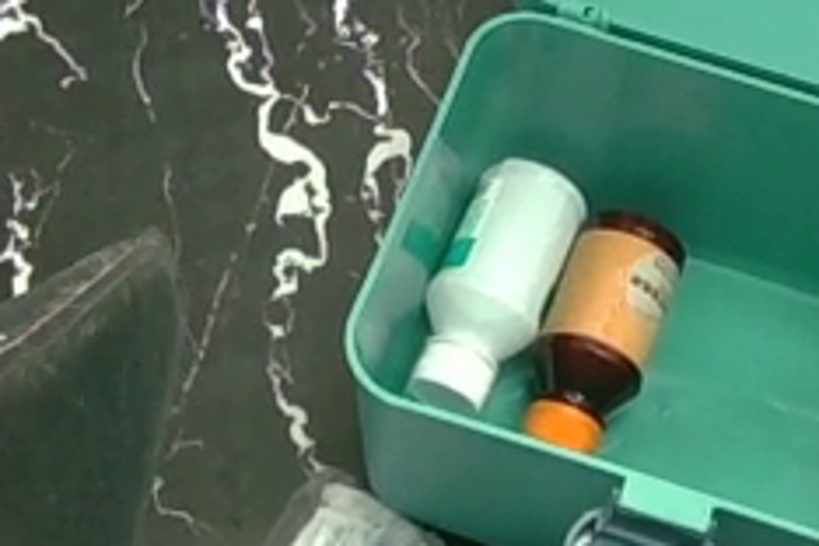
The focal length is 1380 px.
Measured across, the orange label at (614, 299) comes to 4 centimetres.
The medicine kit at (782, 47) lies at a distance from the orange label at (614, 299) of about 12 centimetres.
From the lens, the medicine kit at (782, 47) is about 55 centimetres away.
Along the camera's viewing axis, the orange label at (614, 299) is 52 centimetres out.
